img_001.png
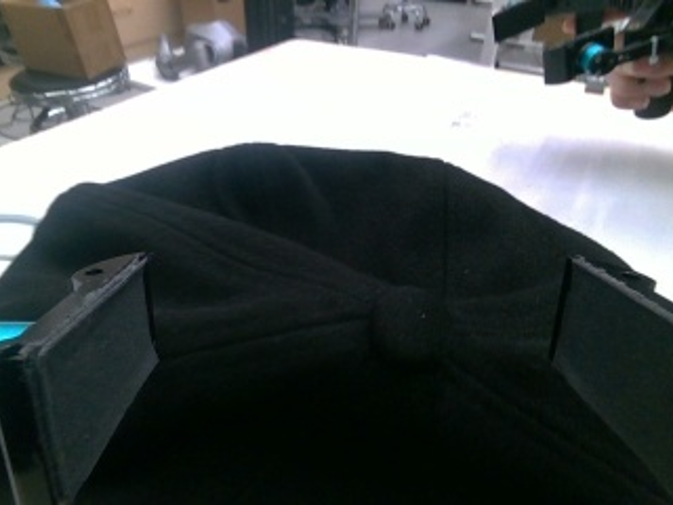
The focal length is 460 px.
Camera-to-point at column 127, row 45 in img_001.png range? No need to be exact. ~261 centimetres.
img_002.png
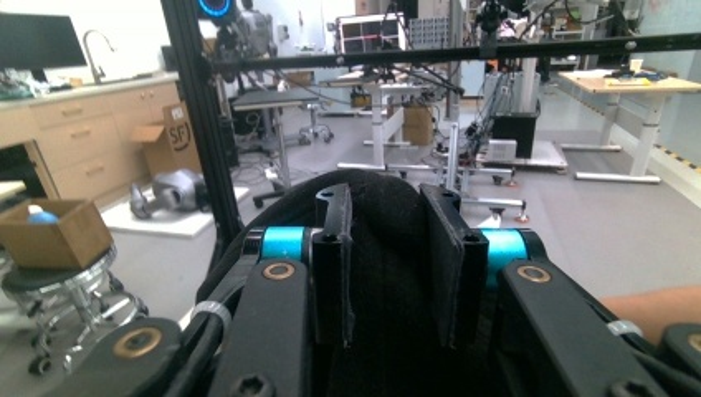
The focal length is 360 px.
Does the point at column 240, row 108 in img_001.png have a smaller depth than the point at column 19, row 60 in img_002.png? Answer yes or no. Yes.
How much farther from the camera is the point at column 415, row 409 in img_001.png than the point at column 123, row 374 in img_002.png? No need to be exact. 6 centimetres.
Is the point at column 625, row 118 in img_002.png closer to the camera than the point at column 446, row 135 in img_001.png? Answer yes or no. No.
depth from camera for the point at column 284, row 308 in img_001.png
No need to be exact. ~11 centimetres.
